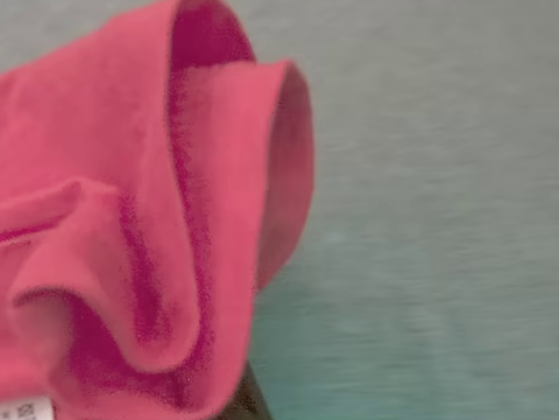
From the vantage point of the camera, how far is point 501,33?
210 mm

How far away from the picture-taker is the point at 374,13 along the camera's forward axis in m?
0.21

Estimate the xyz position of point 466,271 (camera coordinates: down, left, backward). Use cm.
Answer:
(1.6, -4.6, -15.2)

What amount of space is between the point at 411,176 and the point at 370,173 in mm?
11

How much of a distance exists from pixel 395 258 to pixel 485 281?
0.073 feet

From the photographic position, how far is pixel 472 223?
0.528ft

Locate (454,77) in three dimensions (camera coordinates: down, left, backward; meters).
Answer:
(-0.040, -0.052, -0.194)

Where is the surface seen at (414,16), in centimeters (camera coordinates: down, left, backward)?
(-6.3, -4.3, -21.1)

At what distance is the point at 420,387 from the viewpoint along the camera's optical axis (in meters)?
0.13

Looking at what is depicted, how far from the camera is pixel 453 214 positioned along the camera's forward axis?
162 millimetres

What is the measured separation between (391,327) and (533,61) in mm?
109

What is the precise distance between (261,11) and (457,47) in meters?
0.06

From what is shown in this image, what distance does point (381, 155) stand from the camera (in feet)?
0.56

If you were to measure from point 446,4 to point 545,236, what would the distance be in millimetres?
95

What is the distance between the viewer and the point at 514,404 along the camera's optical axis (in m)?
0.13

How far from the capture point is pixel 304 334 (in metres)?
0.14

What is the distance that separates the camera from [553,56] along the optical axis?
205 millimetres
